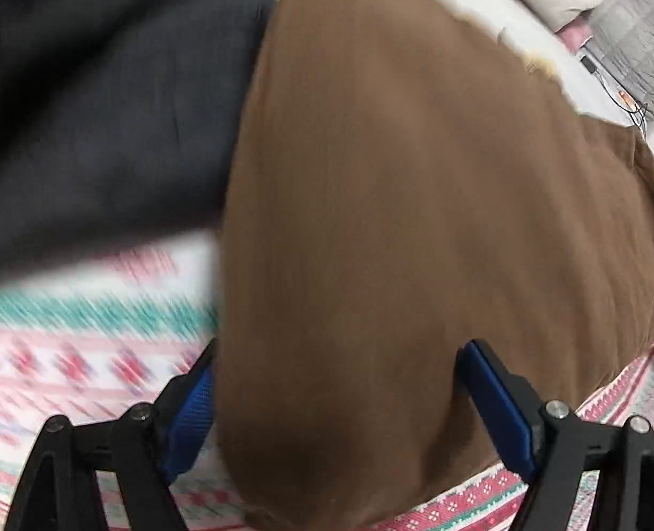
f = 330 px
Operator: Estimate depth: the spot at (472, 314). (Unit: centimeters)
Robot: 13.9 cm
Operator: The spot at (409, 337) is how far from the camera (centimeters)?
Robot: 12.3 cm
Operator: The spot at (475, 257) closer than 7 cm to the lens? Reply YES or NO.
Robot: NO
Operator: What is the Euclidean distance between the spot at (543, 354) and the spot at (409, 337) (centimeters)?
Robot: 9.7 cm
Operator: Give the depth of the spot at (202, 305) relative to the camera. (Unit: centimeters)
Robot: 13.7 cm
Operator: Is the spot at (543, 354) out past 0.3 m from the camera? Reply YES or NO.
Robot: NO
